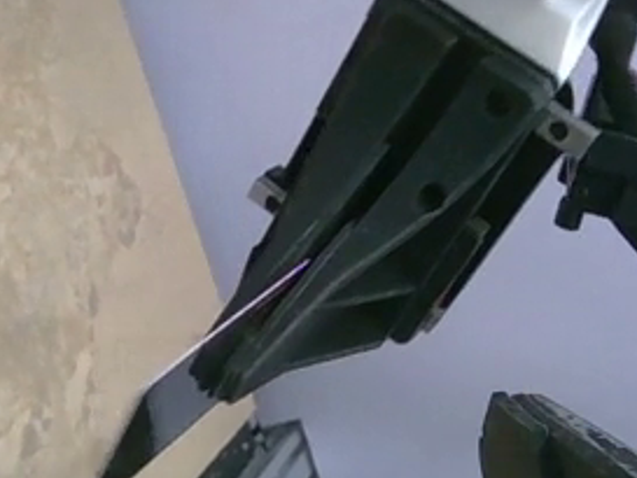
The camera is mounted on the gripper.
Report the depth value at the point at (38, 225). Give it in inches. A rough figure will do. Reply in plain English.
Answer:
The z-distance from the camera to the point at (38, 225) is 23 inches.
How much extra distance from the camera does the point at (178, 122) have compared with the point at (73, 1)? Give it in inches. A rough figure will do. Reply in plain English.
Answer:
From the camera, the point at (178, 122) is more distant than the point at (73, 1) by 4 inches.
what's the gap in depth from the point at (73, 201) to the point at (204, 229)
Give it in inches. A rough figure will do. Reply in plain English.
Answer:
Measured from the camera, the point at (204, 229) sits behind the point at (73, 201) by 7 inches.
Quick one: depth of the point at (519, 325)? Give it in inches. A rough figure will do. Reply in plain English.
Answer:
The picture puts the point at (519, 325) at a depth of 30 inches.
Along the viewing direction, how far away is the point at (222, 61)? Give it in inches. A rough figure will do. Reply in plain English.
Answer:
From the viewpoint of this photo, the point at (222, 61) is 31 inches away.
